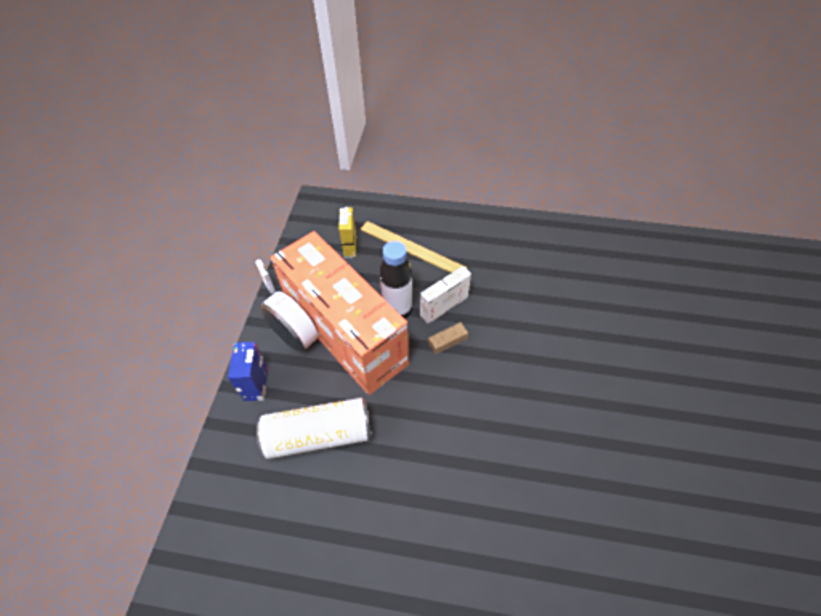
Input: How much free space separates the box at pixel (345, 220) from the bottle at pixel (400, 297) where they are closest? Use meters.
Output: ~0.101 m
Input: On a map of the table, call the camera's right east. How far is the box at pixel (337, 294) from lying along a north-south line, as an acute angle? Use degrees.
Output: ~40 deg
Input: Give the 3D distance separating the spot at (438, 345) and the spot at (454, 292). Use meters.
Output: ~0.083 m
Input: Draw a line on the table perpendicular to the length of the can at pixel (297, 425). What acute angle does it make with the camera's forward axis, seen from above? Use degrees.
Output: ~11 deg
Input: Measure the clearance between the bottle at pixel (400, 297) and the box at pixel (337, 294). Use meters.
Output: ~0.028 m
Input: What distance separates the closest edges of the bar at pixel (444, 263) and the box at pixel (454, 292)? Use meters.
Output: ~0.025 m
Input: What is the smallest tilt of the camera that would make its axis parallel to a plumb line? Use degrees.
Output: ~34 deg
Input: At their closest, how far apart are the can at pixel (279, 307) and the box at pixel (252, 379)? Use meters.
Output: ~0.041 m
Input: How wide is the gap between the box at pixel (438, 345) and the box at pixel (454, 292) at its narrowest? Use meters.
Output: ~0.029 m
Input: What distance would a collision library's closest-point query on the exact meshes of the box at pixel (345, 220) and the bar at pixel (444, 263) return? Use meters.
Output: ~0.015 m
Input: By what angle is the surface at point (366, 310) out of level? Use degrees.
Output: ~0 deg
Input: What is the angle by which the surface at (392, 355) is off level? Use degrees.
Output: ~90 deg
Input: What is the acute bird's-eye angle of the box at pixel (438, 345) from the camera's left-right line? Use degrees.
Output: ~29 deg
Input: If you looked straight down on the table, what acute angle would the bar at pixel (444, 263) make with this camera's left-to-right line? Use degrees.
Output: ~32 deg
